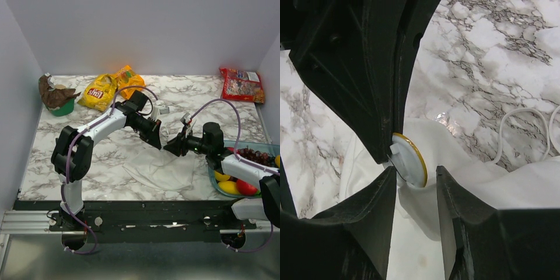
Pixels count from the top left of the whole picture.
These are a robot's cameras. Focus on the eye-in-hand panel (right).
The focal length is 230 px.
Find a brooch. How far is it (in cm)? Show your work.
Pixel: (410, 160)
Edge pixels: (392, 136), (423, 186)
Size in the image = √((423 - 392)² + (186 - 136)²) = 59 px
Actual size ≈ 3.7 cm
Distance from the camera = focal length · actual size / size in the image = 230 · 3.7 / 59 = 14.4 cm
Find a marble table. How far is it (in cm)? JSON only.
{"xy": [499, 47], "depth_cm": 30.0}
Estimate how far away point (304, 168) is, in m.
0.340
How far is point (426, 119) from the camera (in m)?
0.296
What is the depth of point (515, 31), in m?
0.301
